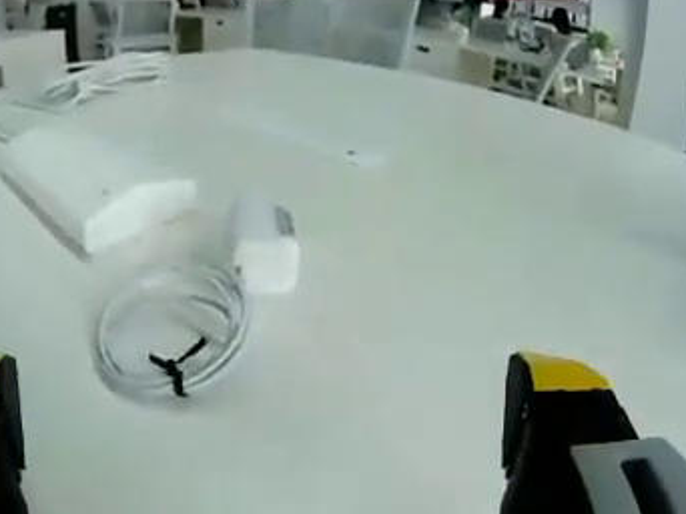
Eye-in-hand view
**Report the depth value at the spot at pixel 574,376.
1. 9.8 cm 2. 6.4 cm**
1

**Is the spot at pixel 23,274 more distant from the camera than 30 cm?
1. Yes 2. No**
2

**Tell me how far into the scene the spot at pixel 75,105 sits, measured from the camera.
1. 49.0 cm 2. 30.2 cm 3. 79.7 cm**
1

